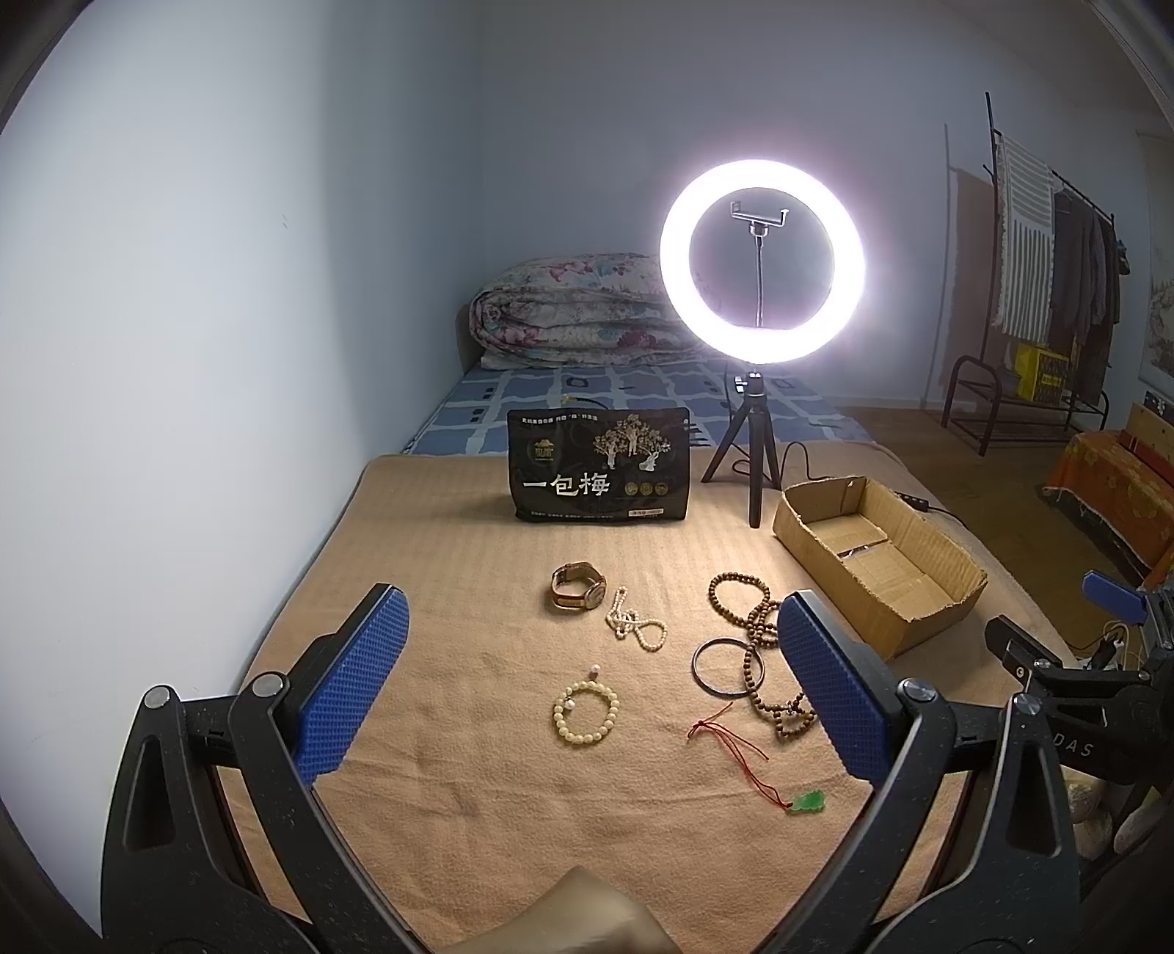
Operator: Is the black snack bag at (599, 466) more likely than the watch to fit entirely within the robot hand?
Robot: No
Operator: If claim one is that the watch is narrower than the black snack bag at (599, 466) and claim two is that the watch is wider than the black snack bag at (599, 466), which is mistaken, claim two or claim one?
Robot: Claim two
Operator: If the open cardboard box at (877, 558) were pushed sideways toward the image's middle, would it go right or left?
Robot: Left
